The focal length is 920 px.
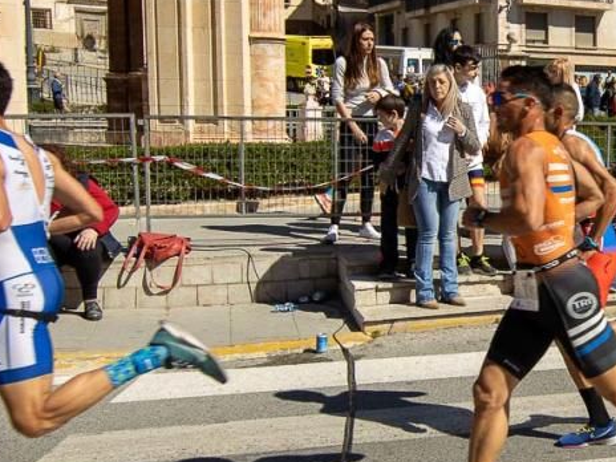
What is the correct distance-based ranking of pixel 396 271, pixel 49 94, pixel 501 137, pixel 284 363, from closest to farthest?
pixel 501 137
pixel 284 363
pixel 396 271
pixel 49 94

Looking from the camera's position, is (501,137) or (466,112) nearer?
(501,137)

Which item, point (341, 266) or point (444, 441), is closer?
point (444, 441)

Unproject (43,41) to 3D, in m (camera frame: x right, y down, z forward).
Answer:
(-15.10, -10.82, 52.82)

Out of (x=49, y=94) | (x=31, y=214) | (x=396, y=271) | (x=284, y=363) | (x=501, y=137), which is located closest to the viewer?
(x=31, y=214)

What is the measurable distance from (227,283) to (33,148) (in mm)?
4733

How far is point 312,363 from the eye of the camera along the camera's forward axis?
682cm

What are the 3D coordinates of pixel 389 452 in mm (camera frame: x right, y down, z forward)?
(434, 1168, 4909)

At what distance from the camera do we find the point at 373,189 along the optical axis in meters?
9.54

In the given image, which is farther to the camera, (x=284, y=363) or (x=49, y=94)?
(x=49, y=94)

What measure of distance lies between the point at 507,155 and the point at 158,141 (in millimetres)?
8205

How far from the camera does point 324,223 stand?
10338 mm

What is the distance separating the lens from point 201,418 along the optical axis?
5589mm

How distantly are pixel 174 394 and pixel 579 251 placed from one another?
2897 millimetres

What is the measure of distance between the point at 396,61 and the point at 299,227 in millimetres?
31553

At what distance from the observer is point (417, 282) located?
767cm

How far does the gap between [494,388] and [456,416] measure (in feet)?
5.65

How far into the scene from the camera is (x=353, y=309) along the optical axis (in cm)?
777

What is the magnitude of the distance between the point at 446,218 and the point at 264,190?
289cm

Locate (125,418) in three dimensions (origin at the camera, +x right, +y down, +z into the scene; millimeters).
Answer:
(-1097, 1130, 5635)

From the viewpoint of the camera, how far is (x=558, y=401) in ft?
18.5

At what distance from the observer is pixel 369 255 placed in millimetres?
8530

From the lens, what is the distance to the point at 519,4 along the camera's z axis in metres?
48.8
